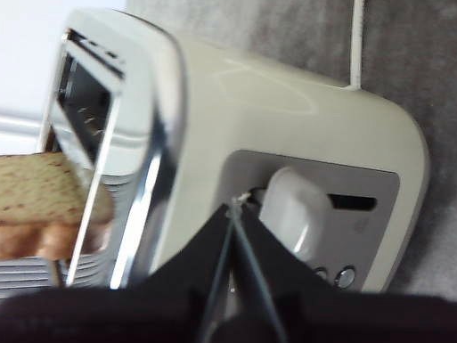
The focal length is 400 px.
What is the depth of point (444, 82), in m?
0.25
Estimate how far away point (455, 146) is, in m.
0.24
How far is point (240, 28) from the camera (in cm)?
46.3
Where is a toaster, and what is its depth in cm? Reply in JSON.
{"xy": [184, 123], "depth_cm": 14.6}
